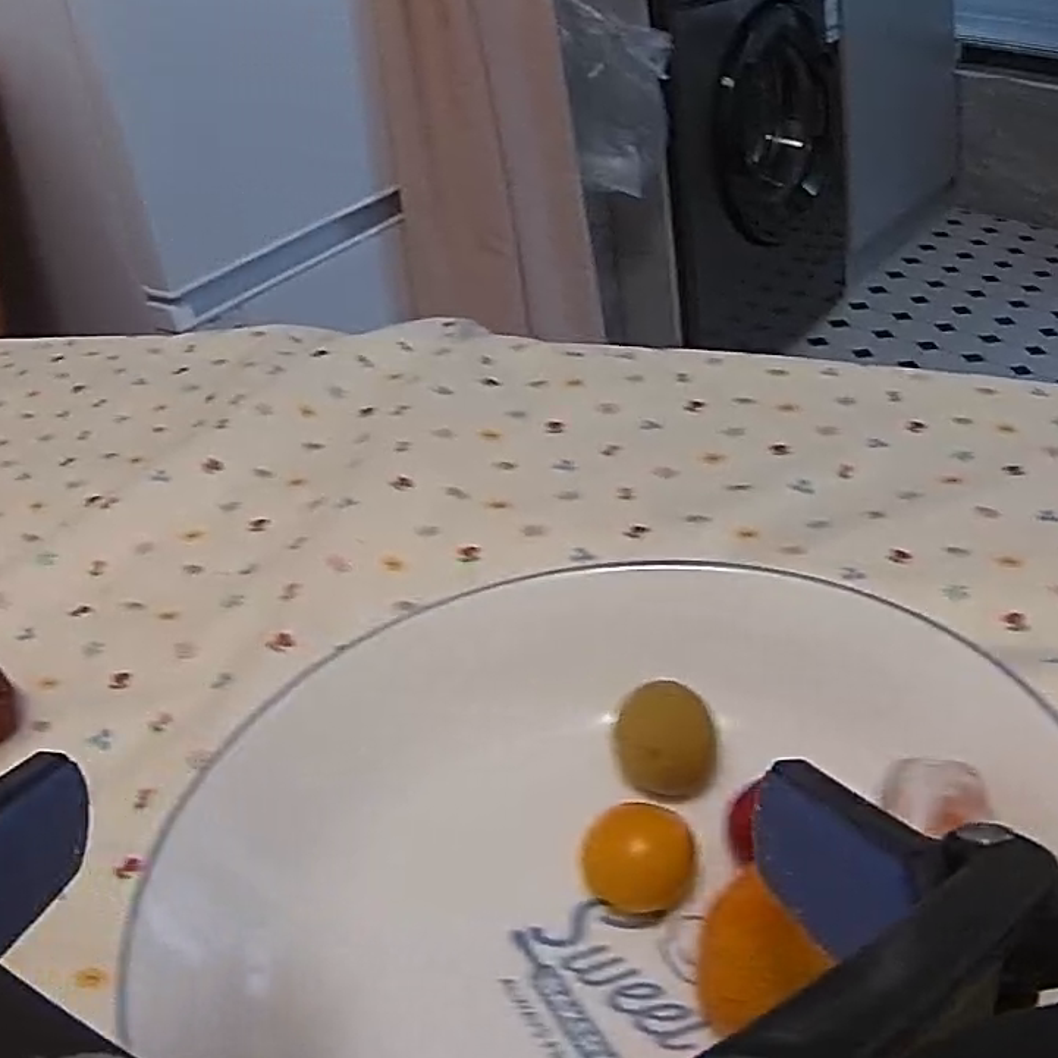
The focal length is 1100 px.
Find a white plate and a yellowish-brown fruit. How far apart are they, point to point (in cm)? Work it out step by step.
White plate: at (364, 891), depth ≈ 24.5 cm
Yellowish-brown fruit: at (665, 738), depth ≈ 25.0 cm
Gap across the image ≈ 7.9 cm
Depth gap = 25.0 - 24.5 = 0.5 cm
Distance = √(gap across the image² + depth gap²) = √(7.9² + 0.5²) = 7.9 cm
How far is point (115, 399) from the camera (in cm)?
52.1
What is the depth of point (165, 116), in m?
1.002
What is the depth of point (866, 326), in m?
2.000
